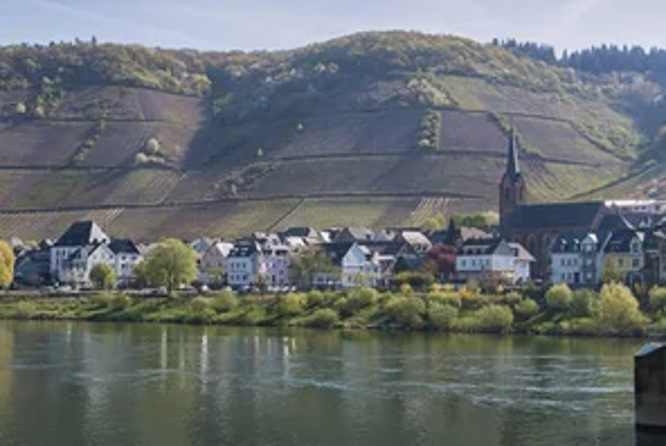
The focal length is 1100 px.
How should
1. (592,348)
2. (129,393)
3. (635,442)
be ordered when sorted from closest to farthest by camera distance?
(635,442)
(129,393)
(592,348)

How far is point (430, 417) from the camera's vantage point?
4746 centimetres

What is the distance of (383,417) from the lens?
4731cm

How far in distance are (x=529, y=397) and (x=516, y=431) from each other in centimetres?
951

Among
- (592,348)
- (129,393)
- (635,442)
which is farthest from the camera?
(592,348)

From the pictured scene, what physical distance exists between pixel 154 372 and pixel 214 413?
53.9ft

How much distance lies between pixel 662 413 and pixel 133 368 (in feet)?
110

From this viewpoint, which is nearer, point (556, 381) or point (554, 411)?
point (554, 411)

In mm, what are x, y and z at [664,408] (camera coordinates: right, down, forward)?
(12925, 7257, 43321)

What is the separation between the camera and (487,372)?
64073 millimetres

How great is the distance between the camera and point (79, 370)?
209ft

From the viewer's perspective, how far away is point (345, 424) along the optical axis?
45.5m

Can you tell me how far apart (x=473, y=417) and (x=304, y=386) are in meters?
12.7

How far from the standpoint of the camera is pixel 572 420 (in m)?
46.5

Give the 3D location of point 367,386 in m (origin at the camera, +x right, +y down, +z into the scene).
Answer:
(1.82, 8.61, 57.87)

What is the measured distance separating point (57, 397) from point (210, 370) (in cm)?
1497

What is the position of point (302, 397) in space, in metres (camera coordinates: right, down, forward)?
(-1.49, 8.49, 53.23)

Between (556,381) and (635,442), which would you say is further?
(556,381)

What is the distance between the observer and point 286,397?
5317cm

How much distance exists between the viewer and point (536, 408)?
4951 cm

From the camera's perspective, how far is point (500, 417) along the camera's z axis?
47.2 meters

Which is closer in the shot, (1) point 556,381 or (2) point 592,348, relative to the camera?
(1) point 556,381

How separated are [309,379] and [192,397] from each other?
951cm
